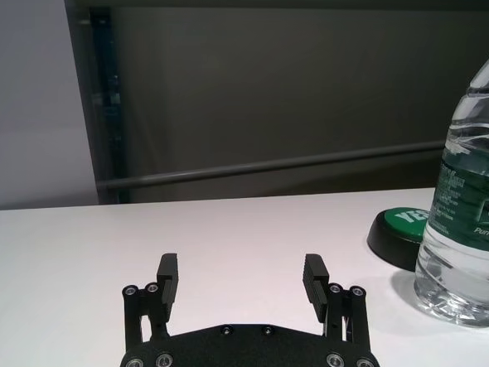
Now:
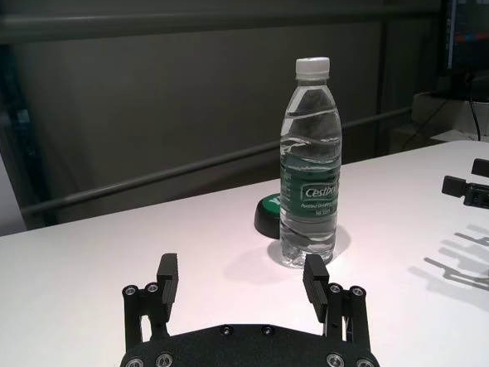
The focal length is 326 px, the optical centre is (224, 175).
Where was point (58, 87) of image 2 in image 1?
[151, 63]
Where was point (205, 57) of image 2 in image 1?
[308, 43]
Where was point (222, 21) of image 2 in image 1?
out of view
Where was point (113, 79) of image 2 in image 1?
[206, 59]
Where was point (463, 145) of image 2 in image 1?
out of view
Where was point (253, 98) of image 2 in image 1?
[355, 96]
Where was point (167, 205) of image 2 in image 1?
[252, 200]
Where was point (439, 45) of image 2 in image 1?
out of view
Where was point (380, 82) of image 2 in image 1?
out of view
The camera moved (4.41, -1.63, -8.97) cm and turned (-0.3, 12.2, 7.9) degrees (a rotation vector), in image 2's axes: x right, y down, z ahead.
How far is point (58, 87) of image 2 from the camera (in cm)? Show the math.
In image 1: (151, 63)
Lens distortion: small
Corrected for the turn = (151, 63) rotated by (0.3, -12.2, -7.9) degrees = (57, 69)
Shift in y = 69 - 87 = -18 px
Pixels from centre = 69 - 175 = -106 px
Depth = (focal length * move down - pixels from centre * move ahead) / shift = (326 * (-1.63) - (-106) * (-8.97)) / (-18) = (-531.38 - 950.82) / (-18) = -1482.2 / (-18) = 82.3 cm
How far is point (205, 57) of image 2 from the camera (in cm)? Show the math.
In image 1: (308, 43)
Lens distortion: small
Corrected for the turn = (308, 43) rotated by (0.3, -12.2, -7.9) degrees = (219, 39)
Shift in y = 39 - 57 = -18 px
Pixels from centre = 39 - 175 = -136 px
Depth = (focal length * move down - pixels from centre * move ahead) / shift = (326 * (-1.63) - (-136) * (-8.97)) / (-18) = (-531.38 - 1219.92) / (-18) = -1751.3 / (-18) = 97.3 cm
